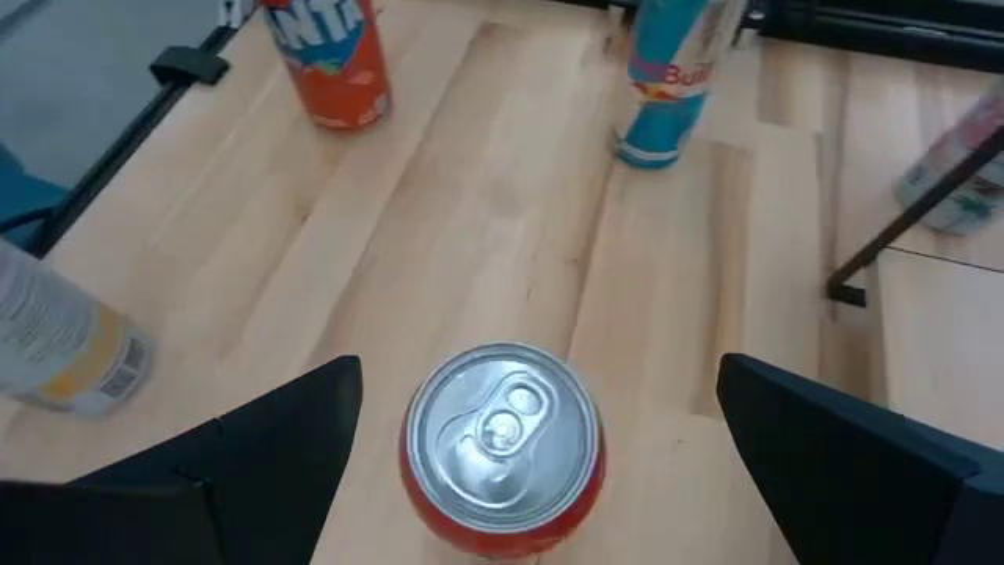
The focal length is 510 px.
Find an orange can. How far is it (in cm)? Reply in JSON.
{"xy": [330, 63], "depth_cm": 31.4}
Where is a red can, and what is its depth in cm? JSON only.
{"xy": [502, 452], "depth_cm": 14.0}
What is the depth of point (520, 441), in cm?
14.2
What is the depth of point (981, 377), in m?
0.229
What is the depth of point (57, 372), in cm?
23.5
